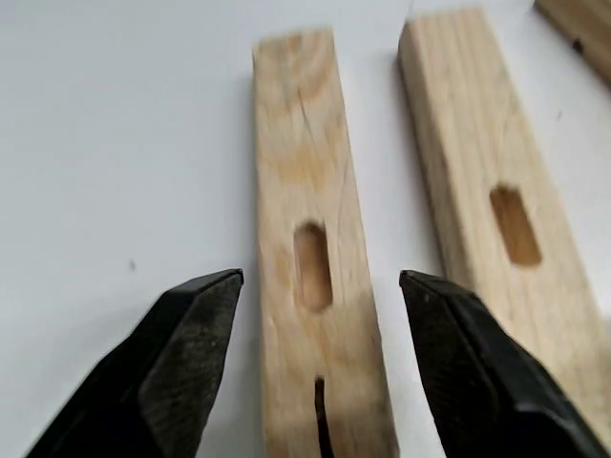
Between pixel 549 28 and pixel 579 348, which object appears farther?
pixel 549 28

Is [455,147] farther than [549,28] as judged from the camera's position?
No

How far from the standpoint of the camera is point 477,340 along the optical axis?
5.7cm

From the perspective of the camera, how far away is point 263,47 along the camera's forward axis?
125 mm

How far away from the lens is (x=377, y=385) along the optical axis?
0.083m

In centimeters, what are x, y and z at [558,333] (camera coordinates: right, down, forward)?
(7.2, 2.4, 8.5)

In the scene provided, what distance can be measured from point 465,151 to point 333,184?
1.94 inches

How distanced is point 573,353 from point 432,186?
6.9 centimetres

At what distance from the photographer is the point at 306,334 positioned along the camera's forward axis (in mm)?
88

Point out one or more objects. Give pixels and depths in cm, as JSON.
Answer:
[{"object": "loose leg", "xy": [304, 182], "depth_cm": 10.4}]

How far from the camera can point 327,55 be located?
4.76 inches

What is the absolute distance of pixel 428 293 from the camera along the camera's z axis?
0.244 ft

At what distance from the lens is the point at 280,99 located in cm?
11.6

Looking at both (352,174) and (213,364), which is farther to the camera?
(352,174)

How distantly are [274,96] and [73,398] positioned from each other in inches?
4.46

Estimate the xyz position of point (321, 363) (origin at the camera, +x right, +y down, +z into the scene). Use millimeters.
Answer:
(2, 33, 85)

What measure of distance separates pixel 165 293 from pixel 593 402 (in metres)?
0.120

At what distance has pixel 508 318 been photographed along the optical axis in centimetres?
8.7
